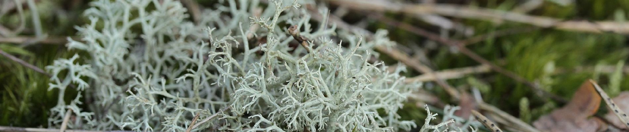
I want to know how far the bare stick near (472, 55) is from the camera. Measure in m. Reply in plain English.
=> From the lens, the bare stick near (472, 55) is about 0.127 m away.
